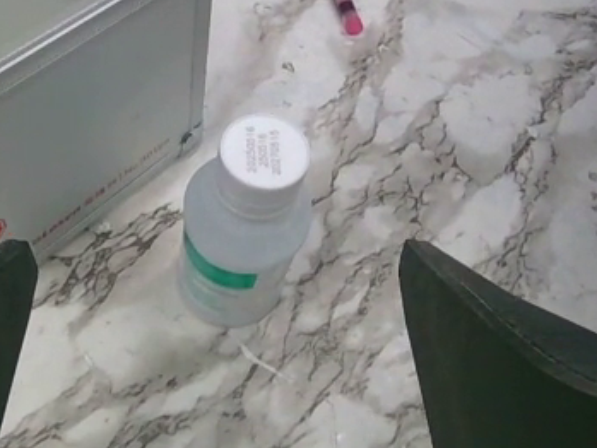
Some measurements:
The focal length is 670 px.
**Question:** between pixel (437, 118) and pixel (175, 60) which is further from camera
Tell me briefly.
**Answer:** pixel (437, 118)

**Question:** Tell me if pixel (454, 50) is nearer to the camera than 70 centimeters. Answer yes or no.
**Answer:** Yes.

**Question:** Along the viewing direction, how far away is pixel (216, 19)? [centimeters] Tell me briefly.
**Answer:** About 36.4 centimeters from the camera.

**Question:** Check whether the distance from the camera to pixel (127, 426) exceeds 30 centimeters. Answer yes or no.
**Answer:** No.

